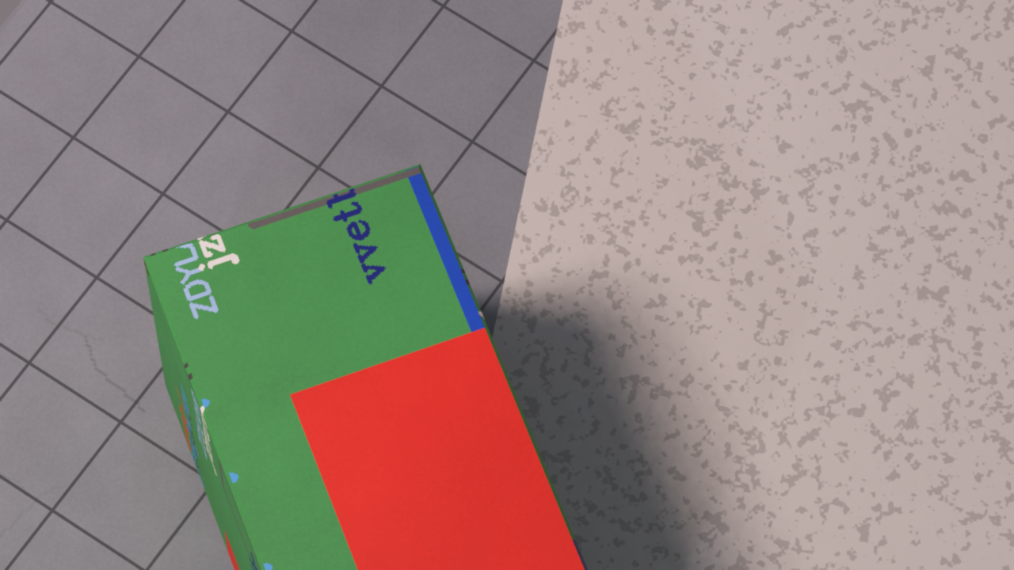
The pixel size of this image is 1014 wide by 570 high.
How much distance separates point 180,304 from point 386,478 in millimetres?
62

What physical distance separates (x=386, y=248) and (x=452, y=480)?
0.190 ft

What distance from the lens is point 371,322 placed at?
879 mm

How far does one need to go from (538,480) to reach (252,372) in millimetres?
68

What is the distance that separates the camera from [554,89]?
99.0cm

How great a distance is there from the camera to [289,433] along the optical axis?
2.848ft

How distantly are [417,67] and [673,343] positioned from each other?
0.098m

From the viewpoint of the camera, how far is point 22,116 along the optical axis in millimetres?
985

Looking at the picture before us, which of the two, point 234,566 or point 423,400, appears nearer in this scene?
point 423,400

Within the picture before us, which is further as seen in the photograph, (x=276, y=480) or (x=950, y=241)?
(x=950, y=241)

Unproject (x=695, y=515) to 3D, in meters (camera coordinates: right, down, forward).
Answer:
(0.045, 0.055, 0.943)

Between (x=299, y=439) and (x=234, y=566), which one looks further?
(x=234, y=566)

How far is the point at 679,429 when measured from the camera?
952 mm

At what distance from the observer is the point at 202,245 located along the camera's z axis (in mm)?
887

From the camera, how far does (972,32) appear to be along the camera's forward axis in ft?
3.273

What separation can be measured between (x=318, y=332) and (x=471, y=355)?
3.5 centimetres

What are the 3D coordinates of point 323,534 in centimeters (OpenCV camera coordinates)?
(-4.0, 5.4, 85.9)

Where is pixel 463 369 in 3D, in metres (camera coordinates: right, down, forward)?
(-0.010, 0.019, 0.875)

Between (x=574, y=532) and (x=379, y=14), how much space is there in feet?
0.486

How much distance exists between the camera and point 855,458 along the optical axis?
0.950m

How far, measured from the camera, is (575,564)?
856 mm
